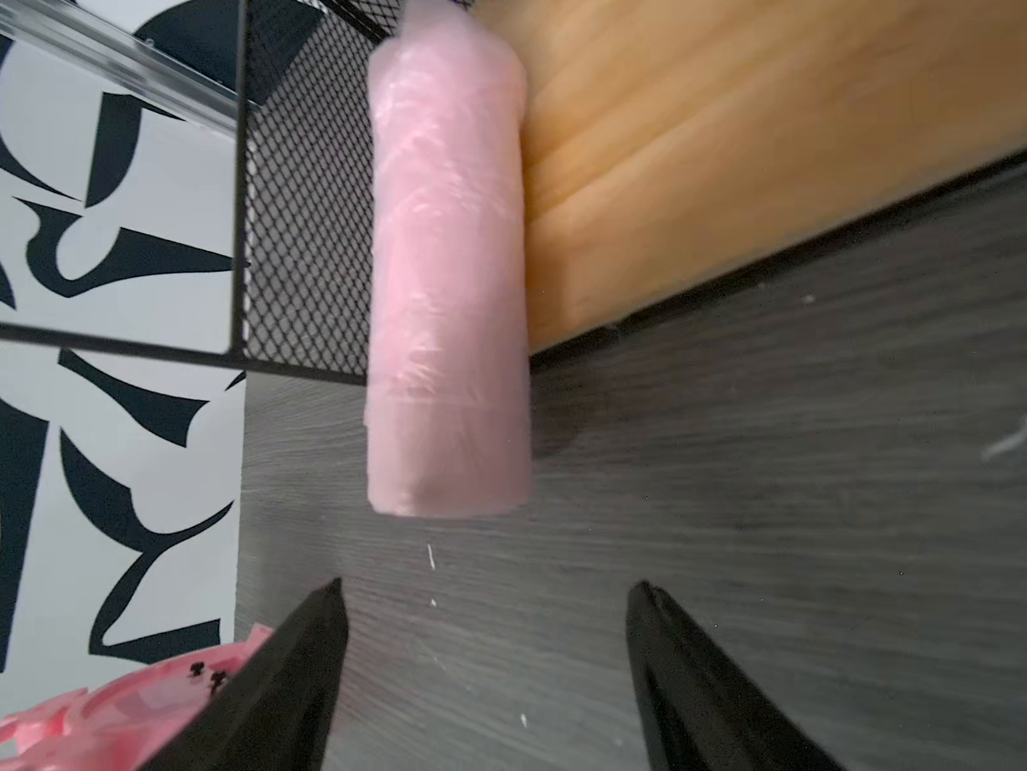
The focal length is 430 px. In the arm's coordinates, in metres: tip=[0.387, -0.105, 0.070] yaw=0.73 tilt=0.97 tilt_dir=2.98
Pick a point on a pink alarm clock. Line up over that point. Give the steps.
Pink alarm clock: pixel (116, 708)
Spot straight below the gripper: (595, 574)
Error right in the picture ~ -0.231 m
Error up in the picture ~ -0.078 m
Picture right, in the arm's axes = (cos(yaw), sin(yaw)) = (cos(0.73), sin(0.73)) = (0.745, 0.667)
Picture up, in the arm's axes = (-sin(yaw), cos(yaw)) = (-0.667, 0.745)
Move = error right * picture right + error up * picture up = -0.231 * (0.745, 0.667) + (-0.078) * (-0.667, 0.745) = (-0.120, -0.212) m
Goal = tip + move = (0.387, -0.105) + (-0.120, -0.212) = (0.267, -0.317) m
Distance to move = sqrt((-0.120)**2 + (-0.212)**2) = 0.244 m
Lined up already (within 0.02 m)? 0.244 >= 0.02, so no
